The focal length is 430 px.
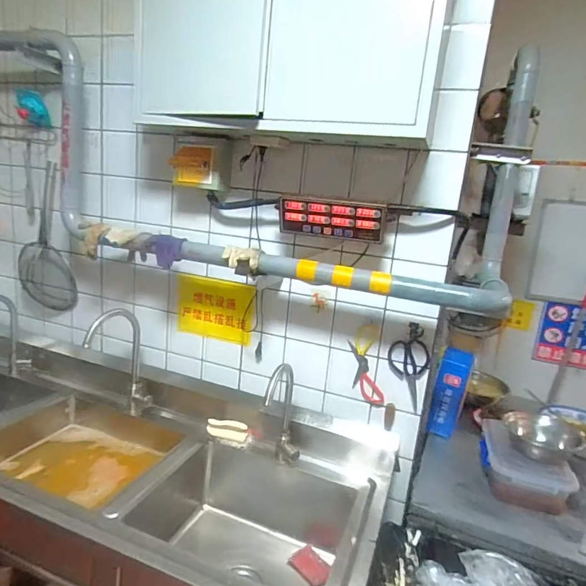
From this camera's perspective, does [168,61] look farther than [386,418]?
No

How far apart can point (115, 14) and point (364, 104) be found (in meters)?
0.919

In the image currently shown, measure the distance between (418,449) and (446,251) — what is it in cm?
64.5

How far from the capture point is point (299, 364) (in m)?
1.337

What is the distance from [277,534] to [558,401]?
1.347 m

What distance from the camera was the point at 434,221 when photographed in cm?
111.9

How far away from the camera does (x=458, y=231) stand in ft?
3.805

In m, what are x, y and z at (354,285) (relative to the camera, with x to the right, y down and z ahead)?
(0.154, -0.019, 1.090)

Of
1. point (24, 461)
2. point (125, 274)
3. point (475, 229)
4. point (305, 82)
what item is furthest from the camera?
point (475, 229)

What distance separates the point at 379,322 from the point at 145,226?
0.841 m

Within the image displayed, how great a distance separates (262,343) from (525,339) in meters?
1.194

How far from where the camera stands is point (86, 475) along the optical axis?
1286 mm

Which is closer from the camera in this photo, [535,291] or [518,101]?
[518,101]

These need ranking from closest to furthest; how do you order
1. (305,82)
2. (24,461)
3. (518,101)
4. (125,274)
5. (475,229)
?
(305,82)
(518,101)
(24,461)
(125,274)
(475,229)

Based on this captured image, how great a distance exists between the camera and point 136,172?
1.437m

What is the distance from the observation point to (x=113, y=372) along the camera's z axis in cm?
176.7

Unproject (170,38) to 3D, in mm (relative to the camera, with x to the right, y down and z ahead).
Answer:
(-303, -630, 1071)

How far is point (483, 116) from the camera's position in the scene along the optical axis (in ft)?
5.256

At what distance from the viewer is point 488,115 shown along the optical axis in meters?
1.571

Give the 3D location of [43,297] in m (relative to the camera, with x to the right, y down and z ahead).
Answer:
(-0.926, 0.018, 1.608)

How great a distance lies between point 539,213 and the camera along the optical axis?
1728 millimetres

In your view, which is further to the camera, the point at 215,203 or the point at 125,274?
the point at 125,274

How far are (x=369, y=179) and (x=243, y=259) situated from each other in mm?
401
